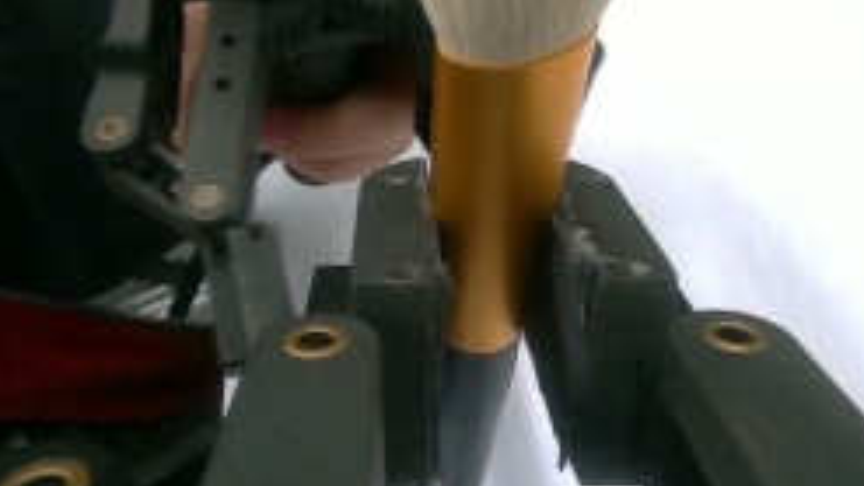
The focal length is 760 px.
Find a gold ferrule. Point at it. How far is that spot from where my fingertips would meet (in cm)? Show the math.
Where the fingertips would meet: at (486, 292), depth ≈ 11.2 cm
Gold ferrule: at (505, 110), depth ≈ 8.5 cm
Ahead = object depth − fingertip depth = 8.5 − 11.2 = -2.7 cm
Right of the fingertips ≈ 0.0 cm
Down from the fingertips ≈ -2.2 cm
Straight-line distance = √(ahead² + right² + down²) = √((-2.7)² + 0.0² + (-2.2)²) = 3.5 cm
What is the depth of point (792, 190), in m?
0.265
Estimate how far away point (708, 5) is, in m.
0.353
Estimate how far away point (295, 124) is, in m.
0.217
